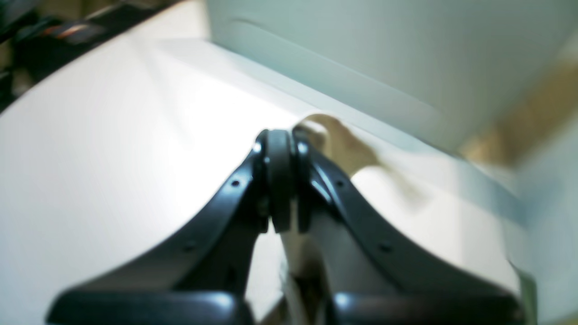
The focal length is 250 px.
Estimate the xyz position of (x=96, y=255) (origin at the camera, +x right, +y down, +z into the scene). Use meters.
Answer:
(-0.278, 0.133, 0.352)

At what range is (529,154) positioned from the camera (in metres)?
0.63

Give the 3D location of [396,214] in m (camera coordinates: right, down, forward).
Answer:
(0.219, 0.105, 0.506)

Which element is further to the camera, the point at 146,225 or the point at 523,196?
the point at 523,196

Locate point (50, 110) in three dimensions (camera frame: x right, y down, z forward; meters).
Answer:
(-0.456, -0.099, 0.465)

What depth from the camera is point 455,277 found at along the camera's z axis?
0.05m

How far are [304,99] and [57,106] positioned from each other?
515 millimetres

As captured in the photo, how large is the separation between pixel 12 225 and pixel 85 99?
0.26 metres

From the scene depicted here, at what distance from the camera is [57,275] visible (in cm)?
33.2

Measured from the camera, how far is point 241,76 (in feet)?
2.05

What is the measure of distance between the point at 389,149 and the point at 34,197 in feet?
2.24

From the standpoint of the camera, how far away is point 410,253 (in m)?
0.06

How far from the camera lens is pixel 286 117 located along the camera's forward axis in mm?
585

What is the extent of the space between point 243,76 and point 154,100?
21.4 cm

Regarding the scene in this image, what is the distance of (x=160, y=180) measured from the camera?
43.8 centimetres

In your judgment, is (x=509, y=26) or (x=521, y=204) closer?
(x=509, y=26)

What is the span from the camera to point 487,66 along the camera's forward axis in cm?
46.1

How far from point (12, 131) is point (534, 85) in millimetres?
948

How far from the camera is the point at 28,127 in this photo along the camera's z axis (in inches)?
17.24

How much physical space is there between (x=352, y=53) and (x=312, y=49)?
0.10 meters

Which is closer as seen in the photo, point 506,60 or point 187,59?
point 506,60
